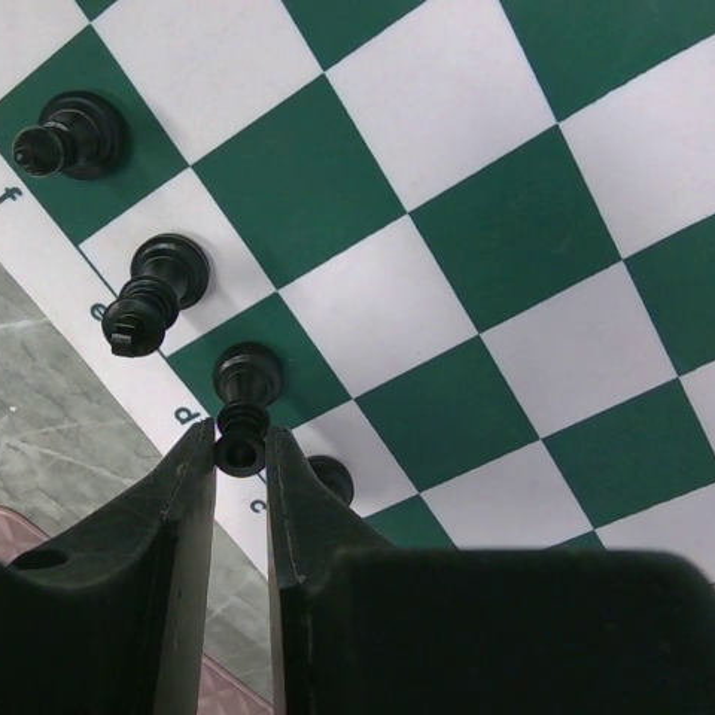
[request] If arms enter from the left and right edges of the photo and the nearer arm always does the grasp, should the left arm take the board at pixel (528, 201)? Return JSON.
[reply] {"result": "no"}
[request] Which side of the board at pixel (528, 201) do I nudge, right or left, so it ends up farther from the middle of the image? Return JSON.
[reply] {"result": "left"}
